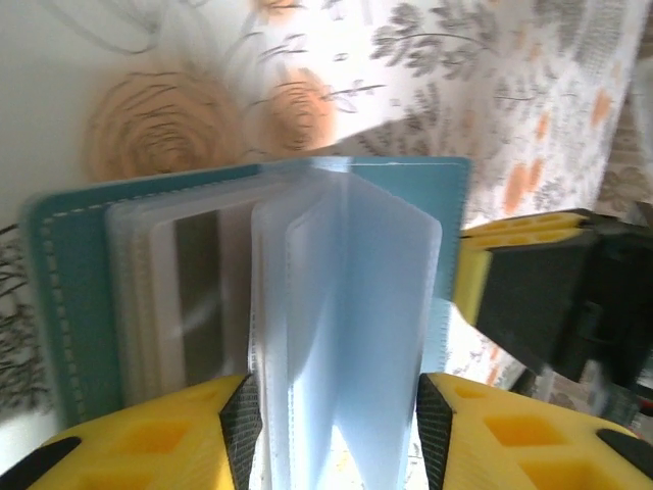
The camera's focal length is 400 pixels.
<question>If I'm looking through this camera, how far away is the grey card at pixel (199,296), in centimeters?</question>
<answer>about 9.3cm</answer>
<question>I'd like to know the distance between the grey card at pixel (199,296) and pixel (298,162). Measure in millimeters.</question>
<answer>about 56mm</answer>
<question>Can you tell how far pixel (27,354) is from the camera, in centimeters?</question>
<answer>about 8.6cm</answer>
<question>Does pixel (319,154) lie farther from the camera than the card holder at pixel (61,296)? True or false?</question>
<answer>true</answer>
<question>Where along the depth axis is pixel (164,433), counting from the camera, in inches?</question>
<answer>about 2.8in</answer>
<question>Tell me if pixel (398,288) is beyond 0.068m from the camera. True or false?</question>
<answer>true</answer>
